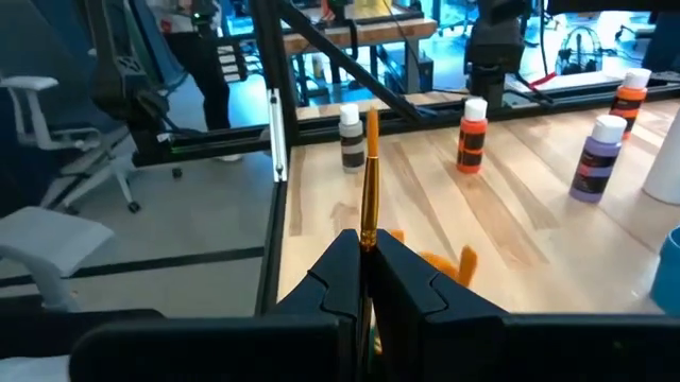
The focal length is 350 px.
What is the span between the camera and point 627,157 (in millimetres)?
476

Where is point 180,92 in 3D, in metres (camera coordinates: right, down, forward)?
(-1.589, -0.956, 3.453)

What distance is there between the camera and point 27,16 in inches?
71.81

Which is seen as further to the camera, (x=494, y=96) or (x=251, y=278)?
(x=251, y=278)

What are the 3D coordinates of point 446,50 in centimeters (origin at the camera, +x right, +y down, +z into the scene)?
(117.0, -148.4, 370.5)

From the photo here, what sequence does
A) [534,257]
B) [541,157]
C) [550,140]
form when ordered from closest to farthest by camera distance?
[534,257] < [541,157] < [550,140]

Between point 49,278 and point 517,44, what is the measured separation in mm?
840

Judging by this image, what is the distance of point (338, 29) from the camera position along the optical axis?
56.88 inches

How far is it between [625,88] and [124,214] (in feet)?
7.164

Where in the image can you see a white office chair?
(48, 212)

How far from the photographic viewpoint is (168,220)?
1.847 meters

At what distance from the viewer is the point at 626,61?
3.042m

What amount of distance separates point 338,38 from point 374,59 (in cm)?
122.8

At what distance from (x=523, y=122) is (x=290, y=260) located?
1.563 ft

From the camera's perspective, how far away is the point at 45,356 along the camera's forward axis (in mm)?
568

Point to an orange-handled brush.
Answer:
[370, 174]

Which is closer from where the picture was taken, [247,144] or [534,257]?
[534,257]

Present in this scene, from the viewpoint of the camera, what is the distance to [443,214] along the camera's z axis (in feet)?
1.376

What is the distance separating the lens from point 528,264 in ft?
1.120
